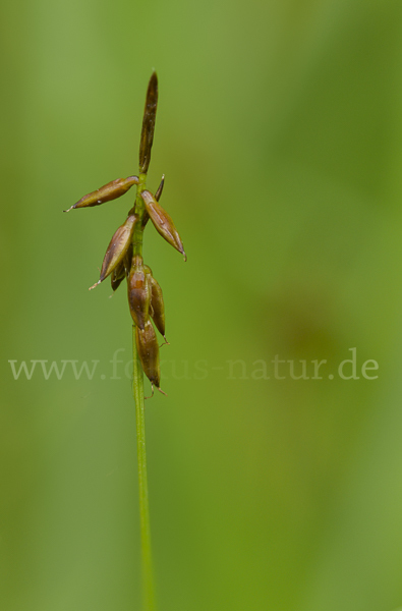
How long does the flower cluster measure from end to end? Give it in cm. It measures roughly 2 cm.
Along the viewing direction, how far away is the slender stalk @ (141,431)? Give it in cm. That's 5 cm.
